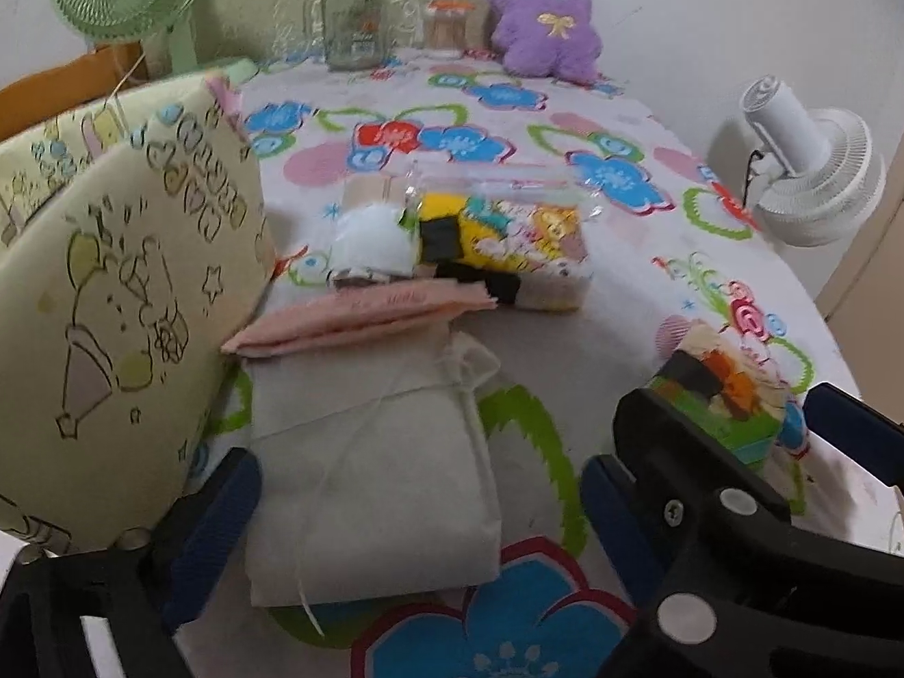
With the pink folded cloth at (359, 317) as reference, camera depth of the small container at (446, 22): farther.
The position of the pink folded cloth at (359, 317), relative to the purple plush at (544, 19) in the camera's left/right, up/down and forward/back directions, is 16.7 cm left, 36.3 cm down and 23.5 cm back.
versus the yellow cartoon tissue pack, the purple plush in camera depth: farther
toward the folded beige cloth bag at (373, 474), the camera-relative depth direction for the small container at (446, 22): closer
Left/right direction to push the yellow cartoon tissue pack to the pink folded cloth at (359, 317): left.
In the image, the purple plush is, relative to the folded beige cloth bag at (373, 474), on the right.
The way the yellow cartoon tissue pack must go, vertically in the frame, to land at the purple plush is up.
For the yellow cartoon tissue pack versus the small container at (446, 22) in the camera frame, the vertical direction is down.
